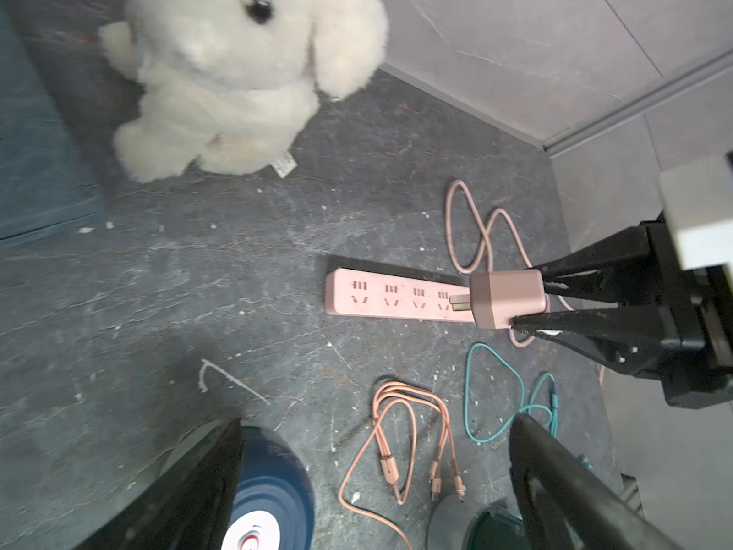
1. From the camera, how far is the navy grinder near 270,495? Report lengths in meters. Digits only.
0.170
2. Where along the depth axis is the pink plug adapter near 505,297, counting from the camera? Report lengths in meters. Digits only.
0.196
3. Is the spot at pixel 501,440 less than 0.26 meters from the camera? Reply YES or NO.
NO
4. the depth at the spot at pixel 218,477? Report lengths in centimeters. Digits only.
8.4
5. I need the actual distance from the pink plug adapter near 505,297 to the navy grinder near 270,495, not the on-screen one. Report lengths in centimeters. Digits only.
17.3
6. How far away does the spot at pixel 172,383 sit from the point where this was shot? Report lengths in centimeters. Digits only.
25.0
